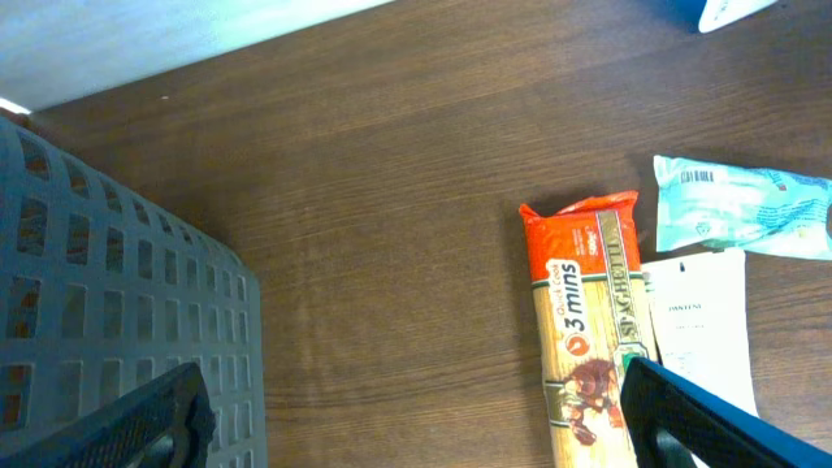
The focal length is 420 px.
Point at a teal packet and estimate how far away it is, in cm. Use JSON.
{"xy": [755, 209], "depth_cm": 31.6}
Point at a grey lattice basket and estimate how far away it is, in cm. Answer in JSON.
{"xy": [131, 294], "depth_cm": 23.2}
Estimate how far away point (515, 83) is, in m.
0.417
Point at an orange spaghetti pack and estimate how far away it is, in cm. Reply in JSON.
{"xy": [588, 281], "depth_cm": 32.2}
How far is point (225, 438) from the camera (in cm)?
29.9
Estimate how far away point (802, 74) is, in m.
0.364
